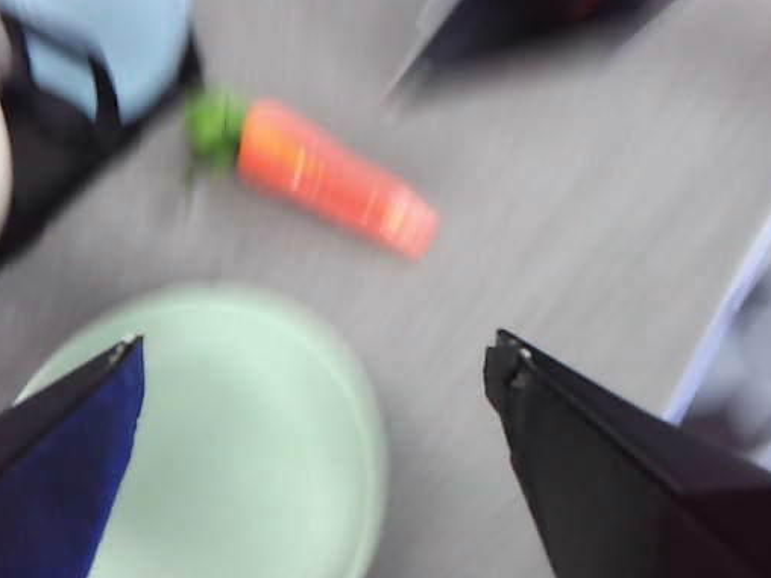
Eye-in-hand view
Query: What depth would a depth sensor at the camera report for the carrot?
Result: 17.6 in
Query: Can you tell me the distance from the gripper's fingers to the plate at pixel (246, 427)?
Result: 10.3 in
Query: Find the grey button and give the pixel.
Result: Grey button not found
